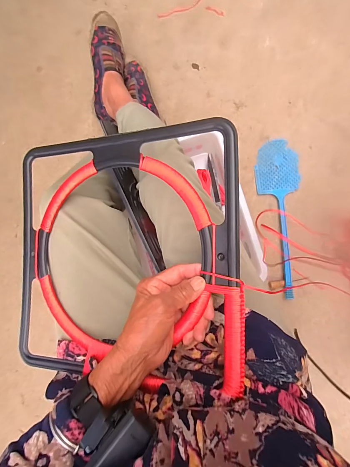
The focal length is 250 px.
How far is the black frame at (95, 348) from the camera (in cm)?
33.7
